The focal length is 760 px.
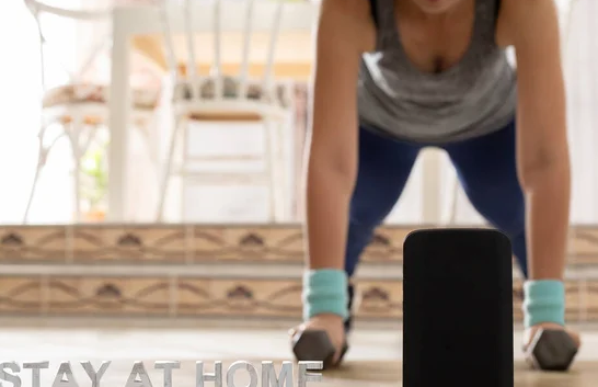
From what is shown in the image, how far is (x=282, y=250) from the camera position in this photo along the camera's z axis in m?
1.99

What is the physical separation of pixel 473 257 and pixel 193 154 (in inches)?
161

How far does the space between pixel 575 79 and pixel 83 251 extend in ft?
9.02

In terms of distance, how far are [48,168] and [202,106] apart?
2.59 m

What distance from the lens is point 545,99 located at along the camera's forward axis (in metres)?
0.86

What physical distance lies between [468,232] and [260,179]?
2.25 meters

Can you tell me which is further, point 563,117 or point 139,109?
point 139,109

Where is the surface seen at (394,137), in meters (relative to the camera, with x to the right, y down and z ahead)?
(0.14, -0.08, 1.10)

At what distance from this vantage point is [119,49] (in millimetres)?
2347

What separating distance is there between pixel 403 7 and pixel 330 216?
258 millimetres

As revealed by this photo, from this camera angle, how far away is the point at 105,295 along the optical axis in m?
2.01

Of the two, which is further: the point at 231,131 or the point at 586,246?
the point at 231,131

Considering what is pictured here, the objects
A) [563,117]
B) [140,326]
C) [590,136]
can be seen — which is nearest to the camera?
[563,117]

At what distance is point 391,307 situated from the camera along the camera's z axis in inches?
75.7

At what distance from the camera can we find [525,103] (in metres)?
0.87

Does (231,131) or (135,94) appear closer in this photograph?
(135,94)

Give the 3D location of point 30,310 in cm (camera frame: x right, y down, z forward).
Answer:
(-72, 31, 204)

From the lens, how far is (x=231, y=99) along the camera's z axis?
8.07 feet

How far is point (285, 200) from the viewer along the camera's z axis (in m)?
2.74

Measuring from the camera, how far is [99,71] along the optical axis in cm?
532

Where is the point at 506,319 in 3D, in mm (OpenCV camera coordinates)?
(119, 72, 434)

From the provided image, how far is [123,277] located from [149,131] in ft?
4.77

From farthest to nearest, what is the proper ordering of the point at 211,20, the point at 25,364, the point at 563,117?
the point at 211,20
the point at 563,117
the point at 25,364
